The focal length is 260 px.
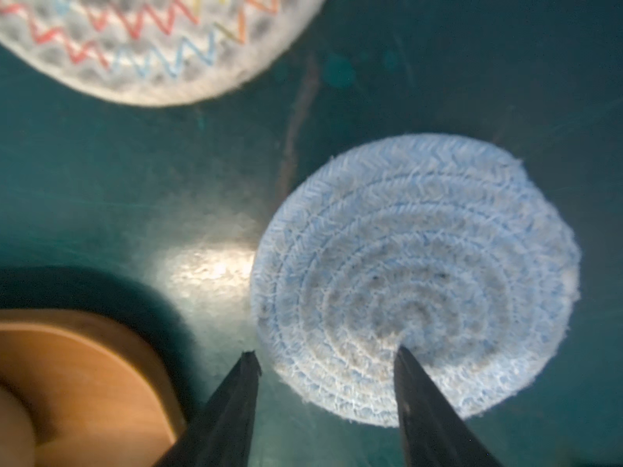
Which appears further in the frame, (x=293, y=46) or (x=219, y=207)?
(x=219, y=207)

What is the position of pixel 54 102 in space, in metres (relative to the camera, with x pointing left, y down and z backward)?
(0.074, -0.035, -0.076)

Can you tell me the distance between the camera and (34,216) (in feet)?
0.302

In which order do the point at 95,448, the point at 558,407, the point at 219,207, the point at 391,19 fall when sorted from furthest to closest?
the point at 95,448 > the point at 558,407 > the point at 219,207 > the point at 391,19

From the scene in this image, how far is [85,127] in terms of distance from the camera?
78 millimetres

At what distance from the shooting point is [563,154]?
7.0 cm

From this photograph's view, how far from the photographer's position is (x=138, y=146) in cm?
7.9

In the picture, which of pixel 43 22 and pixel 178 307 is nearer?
pixel 43 22

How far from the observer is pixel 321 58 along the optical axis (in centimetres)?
6.5

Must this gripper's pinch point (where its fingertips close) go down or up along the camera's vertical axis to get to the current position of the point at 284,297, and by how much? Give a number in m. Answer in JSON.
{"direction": "up", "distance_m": 0.024}

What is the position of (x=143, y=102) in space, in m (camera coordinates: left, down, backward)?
(0.044, -0.032, -0.068)

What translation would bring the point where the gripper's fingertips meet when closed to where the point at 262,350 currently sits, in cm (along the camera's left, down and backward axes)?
(2.2, 0.0, -1.3)

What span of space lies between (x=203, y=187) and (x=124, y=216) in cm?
3.0

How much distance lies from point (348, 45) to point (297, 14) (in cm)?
1.4

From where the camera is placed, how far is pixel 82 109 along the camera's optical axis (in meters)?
0.076

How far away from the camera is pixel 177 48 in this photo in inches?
2.43

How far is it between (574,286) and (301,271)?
9.1 centimetres

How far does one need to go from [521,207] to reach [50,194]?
14.8cm

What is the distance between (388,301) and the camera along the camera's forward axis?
0.299 ft

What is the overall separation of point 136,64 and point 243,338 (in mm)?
91

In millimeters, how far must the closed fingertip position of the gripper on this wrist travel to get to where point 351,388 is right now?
21

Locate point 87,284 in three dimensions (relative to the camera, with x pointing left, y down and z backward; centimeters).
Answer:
(8.3, 1.7, -10.2)

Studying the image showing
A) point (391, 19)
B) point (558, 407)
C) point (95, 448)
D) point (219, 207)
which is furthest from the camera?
point (95, 448)

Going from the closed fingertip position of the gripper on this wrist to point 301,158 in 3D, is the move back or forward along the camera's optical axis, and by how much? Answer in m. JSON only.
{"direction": "back", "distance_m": 0.021}

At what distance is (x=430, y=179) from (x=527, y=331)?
0.065 meters

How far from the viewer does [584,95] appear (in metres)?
0.064
